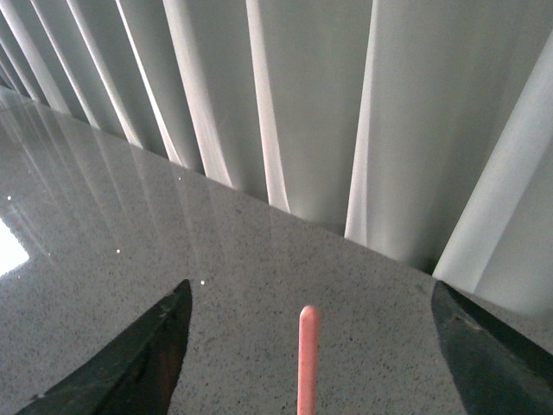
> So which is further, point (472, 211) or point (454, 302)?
I'd go with point (472, 211).
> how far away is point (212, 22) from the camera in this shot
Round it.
That's 16in.
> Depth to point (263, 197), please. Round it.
23in from the camera.
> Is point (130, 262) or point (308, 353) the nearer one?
Should be point (308, 353).
